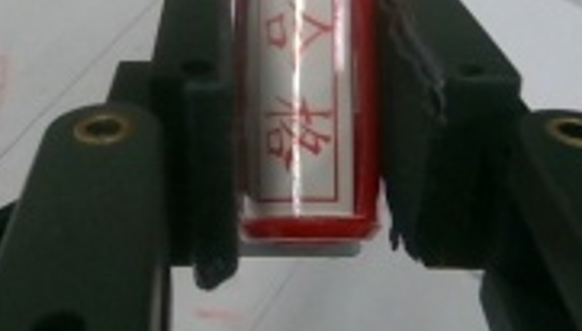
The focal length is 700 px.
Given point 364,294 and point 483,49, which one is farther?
point 364,294

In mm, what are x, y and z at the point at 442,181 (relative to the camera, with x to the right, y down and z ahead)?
(19, 2, 89)

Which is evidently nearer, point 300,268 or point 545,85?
point 300,268

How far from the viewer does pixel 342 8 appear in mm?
106

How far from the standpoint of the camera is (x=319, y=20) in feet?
0.34

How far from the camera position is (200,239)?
0.09 m

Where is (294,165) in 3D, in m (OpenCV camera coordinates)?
(0.000, 0.000, 0.103)

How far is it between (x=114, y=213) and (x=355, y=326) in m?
0.15

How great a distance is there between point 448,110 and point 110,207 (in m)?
0.04

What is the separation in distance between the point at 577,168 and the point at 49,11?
0.657ft

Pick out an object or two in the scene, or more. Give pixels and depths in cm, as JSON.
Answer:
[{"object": "red stamp", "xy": [307, 91], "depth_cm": 10.4}]

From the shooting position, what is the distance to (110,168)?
0.07 metres

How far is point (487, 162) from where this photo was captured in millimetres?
88

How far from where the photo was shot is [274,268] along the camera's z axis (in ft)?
0.69

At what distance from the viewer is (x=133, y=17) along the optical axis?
0.772ft

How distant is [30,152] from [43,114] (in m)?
0.01

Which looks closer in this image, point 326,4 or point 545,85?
point 326,4

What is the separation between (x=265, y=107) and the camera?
0.342 feet
